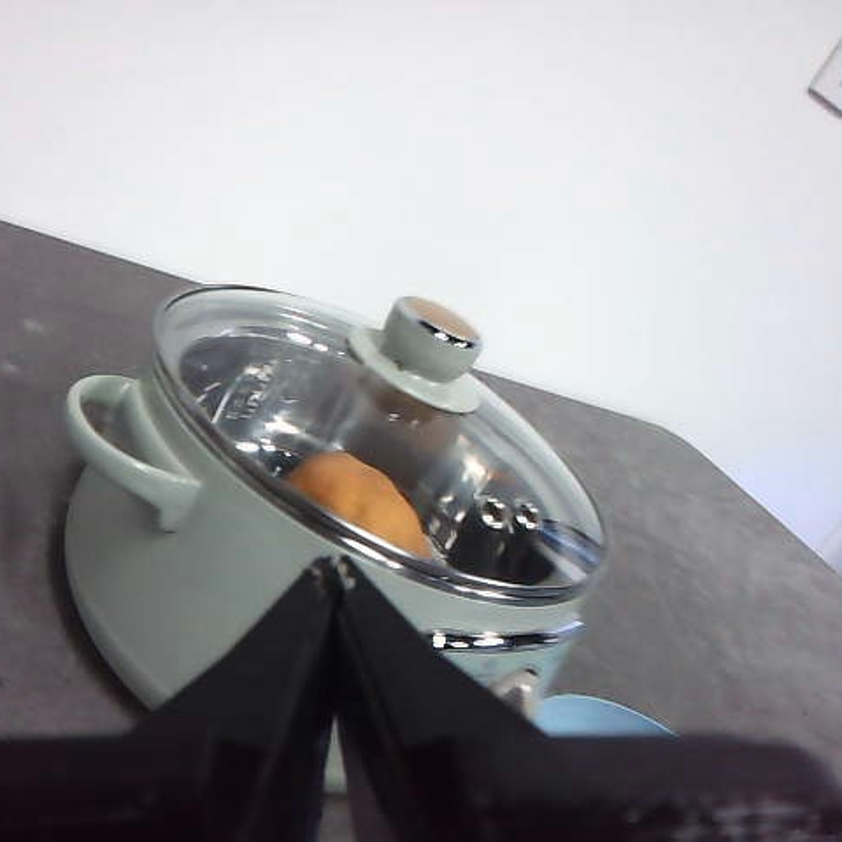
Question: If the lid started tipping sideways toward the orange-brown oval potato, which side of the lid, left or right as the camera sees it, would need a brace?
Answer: left

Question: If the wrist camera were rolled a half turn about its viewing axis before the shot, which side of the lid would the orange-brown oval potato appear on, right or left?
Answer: right

